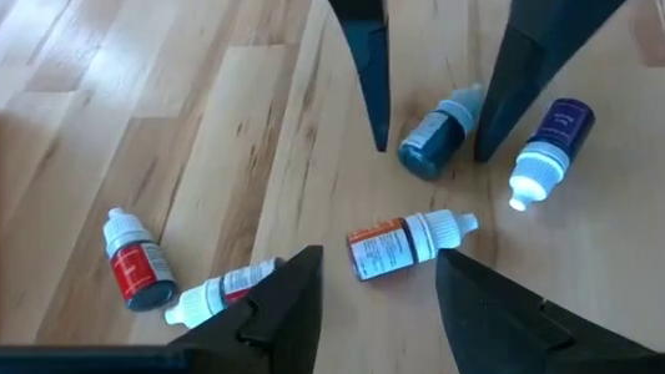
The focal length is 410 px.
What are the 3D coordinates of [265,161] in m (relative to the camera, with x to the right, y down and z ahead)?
(-0.032, -0.012, 0.193)

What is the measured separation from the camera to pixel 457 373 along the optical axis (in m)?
0.134

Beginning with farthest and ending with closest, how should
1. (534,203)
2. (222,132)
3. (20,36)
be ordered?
(20,36), (222,132), (534,203)

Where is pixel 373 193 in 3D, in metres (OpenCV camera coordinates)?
(0.018, 0.003, 0.173)

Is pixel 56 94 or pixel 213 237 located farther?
pixel 56 94

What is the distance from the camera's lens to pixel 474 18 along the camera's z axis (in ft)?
0.689

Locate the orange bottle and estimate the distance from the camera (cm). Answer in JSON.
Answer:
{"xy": [404, 243], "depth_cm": 14.2}

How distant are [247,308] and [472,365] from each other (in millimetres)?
49

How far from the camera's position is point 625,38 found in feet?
0.608

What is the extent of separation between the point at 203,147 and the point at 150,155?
1.14 inches

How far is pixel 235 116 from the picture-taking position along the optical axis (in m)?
0.210

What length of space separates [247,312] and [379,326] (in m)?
0.090

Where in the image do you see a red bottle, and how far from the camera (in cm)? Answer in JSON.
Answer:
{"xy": [136, 263], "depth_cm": 16.1}

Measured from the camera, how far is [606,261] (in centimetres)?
14.1

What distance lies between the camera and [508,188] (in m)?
0.162

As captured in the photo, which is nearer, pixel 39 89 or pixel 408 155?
pixel 408 155

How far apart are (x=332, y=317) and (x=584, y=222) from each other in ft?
0.337

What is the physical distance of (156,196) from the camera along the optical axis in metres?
0.196

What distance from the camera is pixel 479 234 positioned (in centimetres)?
15.5
